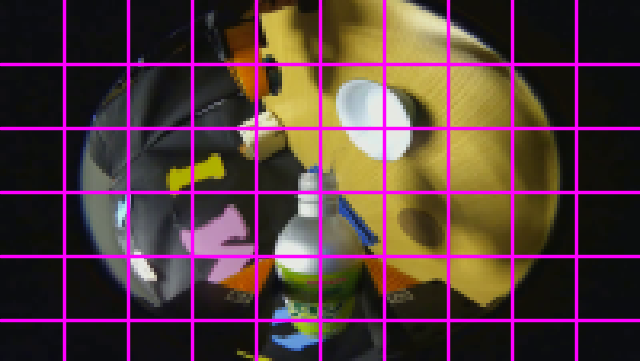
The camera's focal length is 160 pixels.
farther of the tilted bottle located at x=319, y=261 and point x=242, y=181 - point x=242, y=181
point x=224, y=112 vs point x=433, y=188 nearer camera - point x=433, y=188
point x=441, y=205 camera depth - 155 mm
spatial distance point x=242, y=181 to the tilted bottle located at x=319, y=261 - 643 mm
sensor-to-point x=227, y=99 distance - 632 mm
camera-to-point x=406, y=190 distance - 207 mm
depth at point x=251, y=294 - 62 mm
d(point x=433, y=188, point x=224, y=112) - 898 mm
